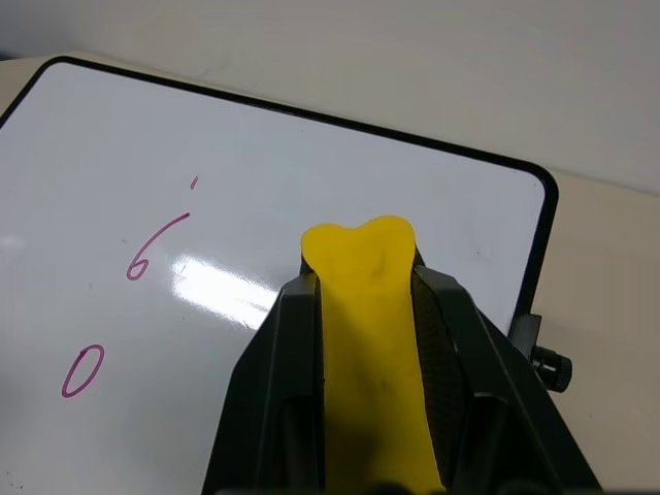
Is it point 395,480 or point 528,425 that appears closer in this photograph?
point 528,425

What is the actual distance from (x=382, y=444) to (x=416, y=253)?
4.6cm

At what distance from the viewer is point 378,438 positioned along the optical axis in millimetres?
86

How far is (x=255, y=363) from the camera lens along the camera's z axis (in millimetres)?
68

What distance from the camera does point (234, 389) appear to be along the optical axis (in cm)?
6.5

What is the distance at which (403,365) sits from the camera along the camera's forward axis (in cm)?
9.1

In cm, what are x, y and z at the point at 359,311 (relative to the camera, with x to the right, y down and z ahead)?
(0.9, 1.6, 9.6)

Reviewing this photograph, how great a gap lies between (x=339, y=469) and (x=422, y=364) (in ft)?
0.091

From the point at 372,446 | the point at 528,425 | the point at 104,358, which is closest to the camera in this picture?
the point at 528,425

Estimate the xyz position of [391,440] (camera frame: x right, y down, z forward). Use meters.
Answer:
(0.015, 0.041, 0.086)

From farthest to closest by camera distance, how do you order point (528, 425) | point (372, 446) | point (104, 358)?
point (104, 358) > point (372, 446) > point (528, 425)

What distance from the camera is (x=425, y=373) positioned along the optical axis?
0.284 feet

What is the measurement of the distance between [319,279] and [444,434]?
0.043 m

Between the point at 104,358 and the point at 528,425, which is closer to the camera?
the point at 528,425

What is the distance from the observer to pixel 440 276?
0.095 metres

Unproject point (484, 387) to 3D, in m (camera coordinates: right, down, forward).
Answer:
(0.025, 0.022, 0.063)

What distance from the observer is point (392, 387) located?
89 mm

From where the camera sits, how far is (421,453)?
0.280ft

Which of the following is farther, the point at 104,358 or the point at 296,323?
the point at 104,358

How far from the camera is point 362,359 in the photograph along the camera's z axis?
0.301ft
